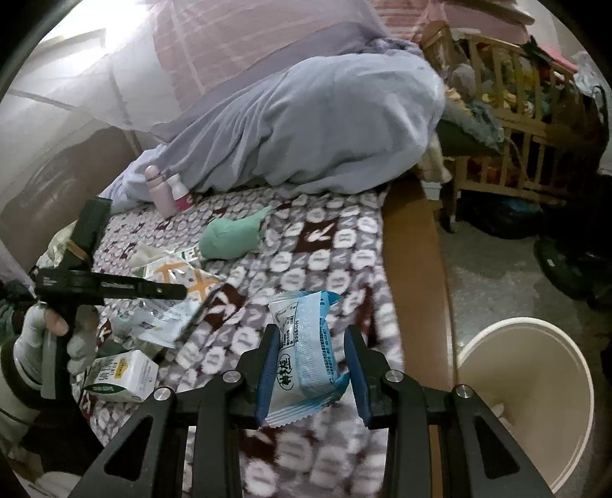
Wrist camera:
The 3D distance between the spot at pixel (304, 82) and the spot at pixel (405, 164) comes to 7.0 inches.
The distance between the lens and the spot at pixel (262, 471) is 4.7 inches.
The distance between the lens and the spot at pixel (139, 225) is 25.3 inches.
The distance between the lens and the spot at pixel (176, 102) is 17.8 inches.
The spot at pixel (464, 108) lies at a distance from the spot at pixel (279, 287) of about 17.1 inches.
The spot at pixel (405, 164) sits 10.2 inches from the camera.
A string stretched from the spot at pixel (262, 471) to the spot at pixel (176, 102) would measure 30.3 inches.
